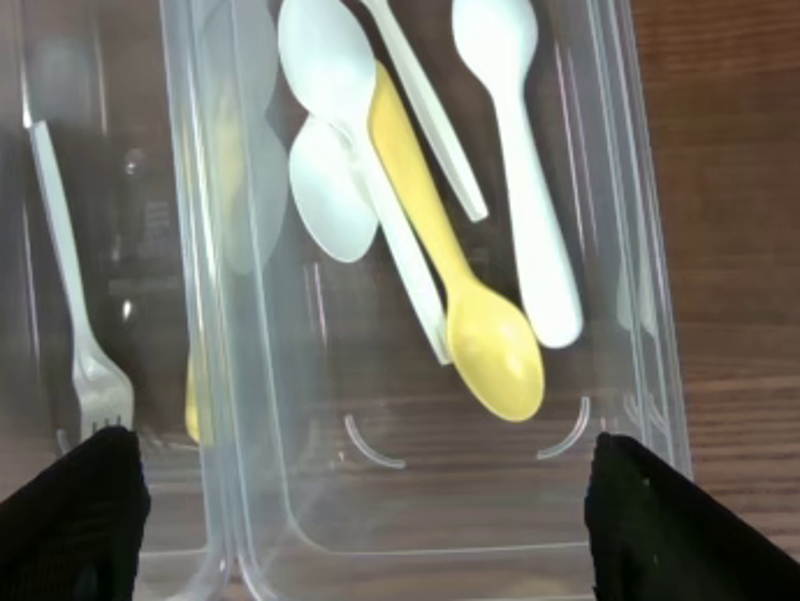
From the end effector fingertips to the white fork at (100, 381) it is 10.7 in.
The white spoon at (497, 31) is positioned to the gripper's right.
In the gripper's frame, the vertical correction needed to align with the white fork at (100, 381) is 5.7 in down.
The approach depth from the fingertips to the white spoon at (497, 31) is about 9.2 in.
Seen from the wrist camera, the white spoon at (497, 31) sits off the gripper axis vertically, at 0.1 in up.
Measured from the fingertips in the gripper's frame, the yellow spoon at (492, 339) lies 1.9 in right, 4.1 in down and 6.7 in forward.
